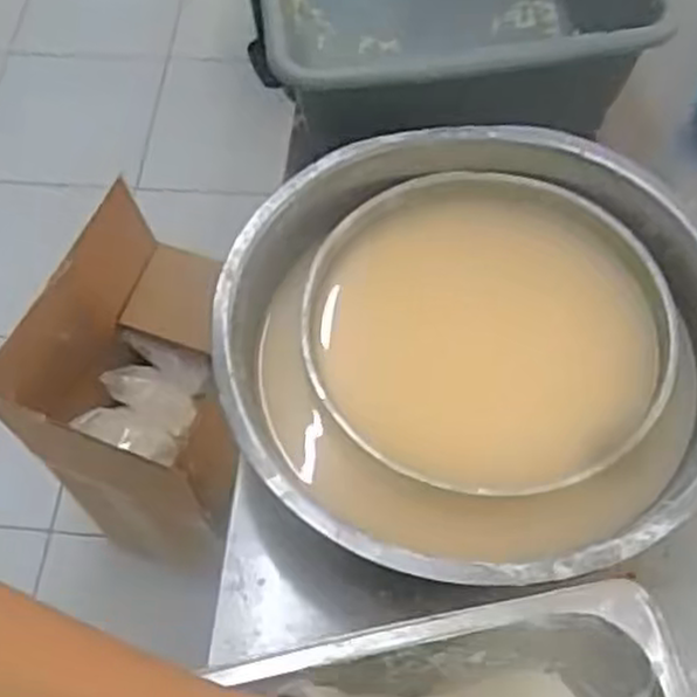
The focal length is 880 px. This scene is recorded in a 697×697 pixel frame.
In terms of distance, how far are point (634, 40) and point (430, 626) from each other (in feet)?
1.69

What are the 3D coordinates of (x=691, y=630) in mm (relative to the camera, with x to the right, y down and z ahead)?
(254, 209, 641)

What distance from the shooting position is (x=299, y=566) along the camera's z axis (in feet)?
2.32

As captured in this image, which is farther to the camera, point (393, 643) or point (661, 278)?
point (661, 278)

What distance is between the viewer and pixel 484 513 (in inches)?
26.85

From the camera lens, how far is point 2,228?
2.08 metres

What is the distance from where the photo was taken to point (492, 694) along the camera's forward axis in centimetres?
59.8

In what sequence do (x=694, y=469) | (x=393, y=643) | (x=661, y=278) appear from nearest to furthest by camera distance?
(x=393, y=643) → (x=694, y=469) → (x=661, y=278)

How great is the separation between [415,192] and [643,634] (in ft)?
1.30

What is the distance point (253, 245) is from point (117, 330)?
2.291 feet

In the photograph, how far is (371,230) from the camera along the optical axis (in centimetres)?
74.5

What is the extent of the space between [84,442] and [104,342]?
0.840 ft

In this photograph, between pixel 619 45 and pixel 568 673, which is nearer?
pixel 568 673

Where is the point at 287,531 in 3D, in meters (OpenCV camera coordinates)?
(-0.051, 0.150, 0.708)

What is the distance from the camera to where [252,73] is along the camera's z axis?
217.1 cm

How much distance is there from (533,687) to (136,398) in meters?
0.89

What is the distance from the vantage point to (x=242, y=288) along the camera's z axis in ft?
2.17

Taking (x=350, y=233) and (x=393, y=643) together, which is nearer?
(x=393, y=643)

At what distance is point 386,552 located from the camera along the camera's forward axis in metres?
0.54

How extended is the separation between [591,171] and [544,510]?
26.8 cm

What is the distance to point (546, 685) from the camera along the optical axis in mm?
595

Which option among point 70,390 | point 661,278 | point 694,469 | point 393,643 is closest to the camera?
point 393,643

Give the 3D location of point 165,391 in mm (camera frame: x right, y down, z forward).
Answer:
(-286, 68, 1359)
